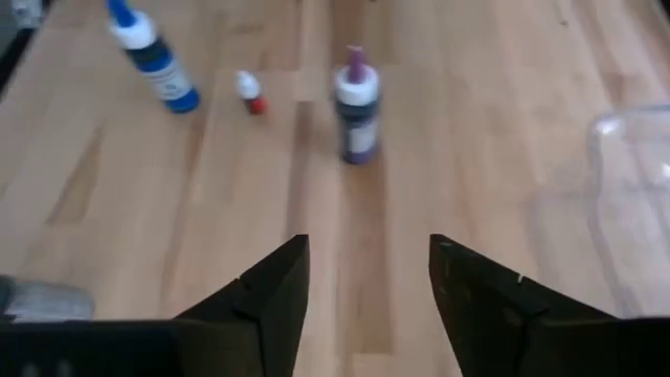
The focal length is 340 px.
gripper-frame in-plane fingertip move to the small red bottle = 3.8in to the left / 1.5in up
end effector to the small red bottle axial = 8.8in
